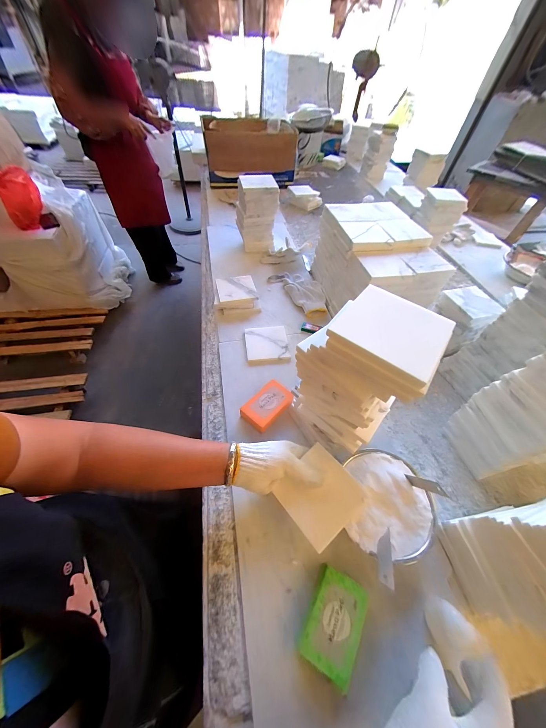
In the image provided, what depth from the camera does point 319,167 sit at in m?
1.574

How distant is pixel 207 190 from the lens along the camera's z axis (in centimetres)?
118.8

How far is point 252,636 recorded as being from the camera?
0.318 metres

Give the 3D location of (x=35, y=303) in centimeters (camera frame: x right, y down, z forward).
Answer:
(-154.8, -39.2, 162.7)

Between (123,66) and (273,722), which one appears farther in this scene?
(123,66)

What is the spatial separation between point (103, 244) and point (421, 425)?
2.401 meters

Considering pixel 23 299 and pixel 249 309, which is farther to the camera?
pixel 23 299

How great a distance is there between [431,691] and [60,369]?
196.5 centimetres

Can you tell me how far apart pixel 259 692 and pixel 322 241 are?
0.874 meters

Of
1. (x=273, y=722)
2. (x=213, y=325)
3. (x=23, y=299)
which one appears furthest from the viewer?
(x=23, y=299)

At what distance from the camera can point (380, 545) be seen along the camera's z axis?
34.5cm

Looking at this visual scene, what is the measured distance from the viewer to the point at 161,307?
190.0cm

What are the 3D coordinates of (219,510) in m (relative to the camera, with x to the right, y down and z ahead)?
(-0.086, 0.236, 0.403)

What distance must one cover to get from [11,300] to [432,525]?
2.357 metres

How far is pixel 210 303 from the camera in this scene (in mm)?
739

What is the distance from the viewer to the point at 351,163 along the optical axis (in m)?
1.693

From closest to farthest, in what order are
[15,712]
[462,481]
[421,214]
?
[15,712], [462,481], [421,214]

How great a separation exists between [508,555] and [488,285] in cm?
88.1

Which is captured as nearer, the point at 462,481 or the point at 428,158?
the point at 462,481

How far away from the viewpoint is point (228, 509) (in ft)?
1.323

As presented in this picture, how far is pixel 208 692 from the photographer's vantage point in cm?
29.5

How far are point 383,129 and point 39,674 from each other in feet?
6.343

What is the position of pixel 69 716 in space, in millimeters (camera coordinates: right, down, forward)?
(-144, 250, 177)
